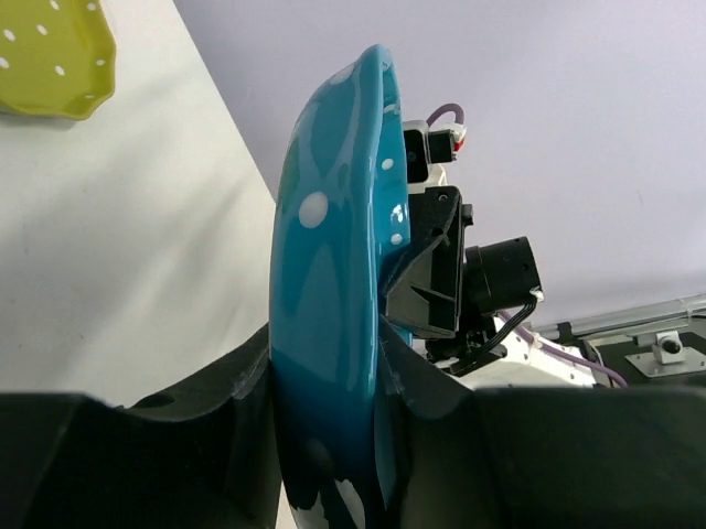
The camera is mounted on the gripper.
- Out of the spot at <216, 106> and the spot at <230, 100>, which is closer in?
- The spot at <216, 106>.
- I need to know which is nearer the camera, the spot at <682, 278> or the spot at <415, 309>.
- The spot at <415, 309>.
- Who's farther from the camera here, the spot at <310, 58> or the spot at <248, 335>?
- The spot at <310, 58>.
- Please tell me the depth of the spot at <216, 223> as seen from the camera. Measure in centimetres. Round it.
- 50 cm.
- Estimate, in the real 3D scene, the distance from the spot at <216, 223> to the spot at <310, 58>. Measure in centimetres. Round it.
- 29 cm.
